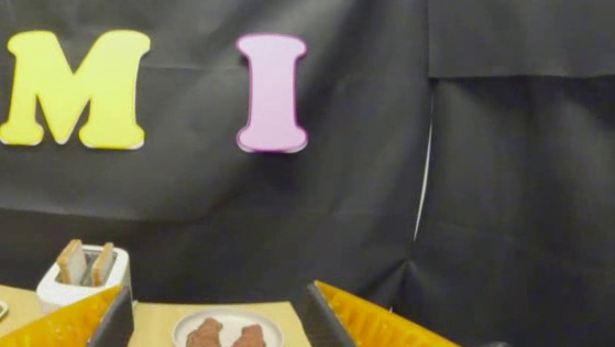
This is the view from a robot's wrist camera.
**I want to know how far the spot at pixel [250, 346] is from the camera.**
The spot at pixel [250, 346] sits about 21.9 inches away.

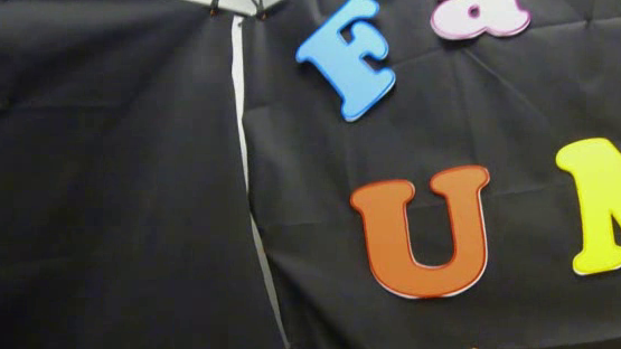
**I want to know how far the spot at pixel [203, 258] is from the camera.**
The spot at pixel [203, 258] sits about 32.1 inches away.

